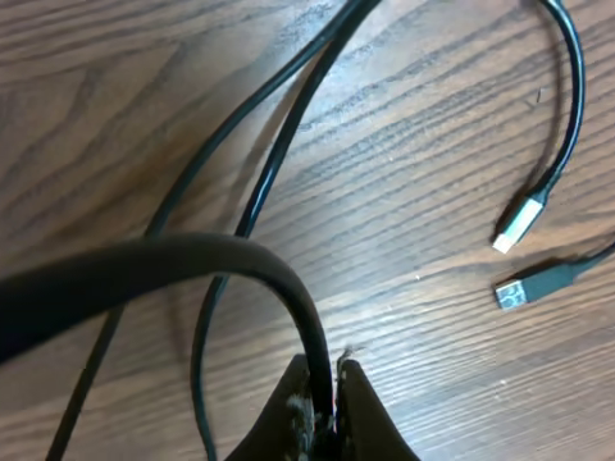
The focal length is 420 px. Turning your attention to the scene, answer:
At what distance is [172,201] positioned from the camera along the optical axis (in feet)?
0.550

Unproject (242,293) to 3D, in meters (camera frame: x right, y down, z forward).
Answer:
(-0.028, 0.028, 0.185)

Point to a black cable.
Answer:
(242,261)

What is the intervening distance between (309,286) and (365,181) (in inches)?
2.09

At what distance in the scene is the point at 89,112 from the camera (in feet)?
0.511

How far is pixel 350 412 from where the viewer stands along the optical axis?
66mm

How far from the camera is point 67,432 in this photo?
0.636 ft

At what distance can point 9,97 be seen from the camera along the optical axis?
0.497 ft

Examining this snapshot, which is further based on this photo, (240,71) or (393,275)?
(393,275)

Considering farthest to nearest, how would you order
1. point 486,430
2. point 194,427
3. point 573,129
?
point 486,430
point 194,427
point 573,129

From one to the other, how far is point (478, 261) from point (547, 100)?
7.9 cm

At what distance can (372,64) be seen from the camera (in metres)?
0.163

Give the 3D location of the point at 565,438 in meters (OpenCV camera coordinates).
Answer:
(0.158, 0.127, 0.242)

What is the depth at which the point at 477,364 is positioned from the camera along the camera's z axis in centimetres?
21.5

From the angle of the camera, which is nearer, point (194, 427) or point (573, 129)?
point (573, 129)

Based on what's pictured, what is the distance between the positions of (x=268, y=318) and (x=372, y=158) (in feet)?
0.279

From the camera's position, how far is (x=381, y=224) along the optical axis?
184mm

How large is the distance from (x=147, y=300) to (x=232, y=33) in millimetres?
112
